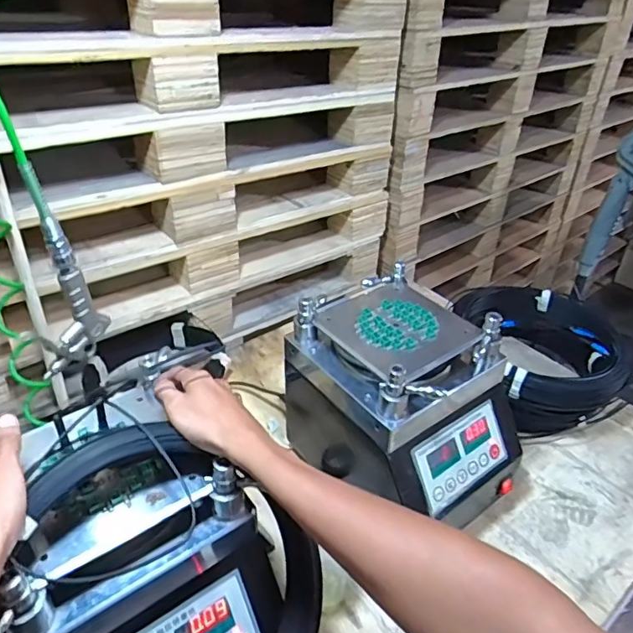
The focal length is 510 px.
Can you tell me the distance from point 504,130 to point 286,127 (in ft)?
2.318

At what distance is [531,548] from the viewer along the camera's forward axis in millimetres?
732

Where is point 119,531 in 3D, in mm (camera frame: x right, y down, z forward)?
(-168, 182, 445)

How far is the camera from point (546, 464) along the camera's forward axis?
0.857 meters

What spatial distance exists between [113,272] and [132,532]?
2.076 feet

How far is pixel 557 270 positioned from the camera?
2229 millimetres

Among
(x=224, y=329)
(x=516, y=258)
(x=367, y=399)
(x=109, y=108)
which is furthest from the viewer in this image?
(x=516, y=258)

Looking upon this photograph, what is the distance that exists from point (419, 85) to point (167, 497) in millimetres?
1078

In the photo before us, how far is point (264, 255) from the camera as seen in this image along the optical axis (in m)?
1.183

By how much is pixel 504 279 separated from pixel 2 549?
2081 millimetres

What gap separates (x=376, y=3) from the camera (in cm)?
103.4

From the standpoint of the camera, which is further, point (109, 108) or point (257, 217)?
point (257, 217)

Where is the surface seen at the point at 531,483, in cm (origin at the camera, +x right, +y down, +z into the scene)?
(34.4, 26.7, 83.3)

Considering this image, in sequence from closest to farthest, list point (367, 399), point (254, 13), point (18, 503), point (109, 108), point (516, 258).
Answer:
point (18, 503) < point (367, 399) < point (109, 108) < point (254, 13) < point (516, 258)

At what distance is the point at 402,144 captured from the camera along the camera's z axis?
4.159 ft

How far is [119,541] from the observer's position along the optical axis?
43.9cm

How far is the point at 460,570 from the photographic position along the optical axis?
32.1 cm

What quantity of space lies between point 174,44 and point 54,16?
1.270 ft

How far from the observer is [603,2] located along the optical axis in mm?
1464

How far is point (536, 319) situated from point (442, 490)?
55.0 centimetres

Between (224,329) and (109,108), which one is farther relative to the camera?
(224,329)

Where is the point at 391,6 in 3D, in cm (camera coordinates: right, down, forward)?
(15.7, -65.1, 105.5)
